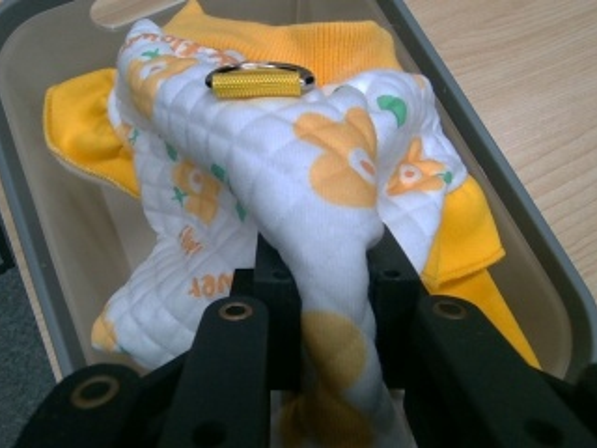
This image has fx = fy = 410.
Q: What's the z-distance of the quilted cloth located at column 293, row 178 from the camera?
A: ~83 mm
Q: bin visible? Answer yes or no.
A: Yes
Q: I need to know: is pixel column 2, row 127 nearer the camera than pixel column 75, row 49 is? Answer yes or no.
A: Yes
Q: Compare the depth of pixel column 312, row 348 and pixel column 94, row 260. Which is farther?
A: Pixel column 94, row 260
